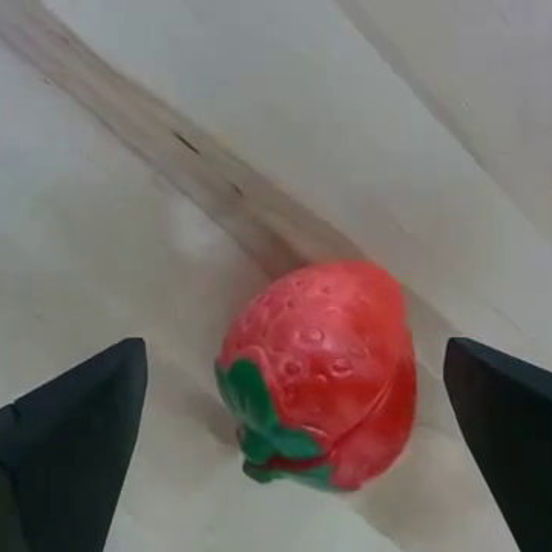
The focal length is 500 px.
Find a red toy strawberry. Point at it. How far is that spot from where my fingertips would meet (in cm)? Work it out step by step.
Where the fingertips would meet: pixel (310, 358), depth ≈ 10.9 cm
Red toy strawberry: pixel (315, 370), depth ≈ 9.2 cm
Ahead = object depth - fingertip depth = 9.2 - 10.9 = -1.7 cm
Right of the fingertips ≈ -0.1 cm
Down from the fingertips ≈ -0.1 cm
Total distance = √(ahead² + right² + down²) = √((-1.7)² + (-0.1)² + (-0.1)²) = 1.7 cm
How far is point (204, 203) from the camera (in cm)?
12.0
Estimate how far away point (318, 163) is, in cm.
11.8
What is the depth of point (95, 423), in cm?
7.8
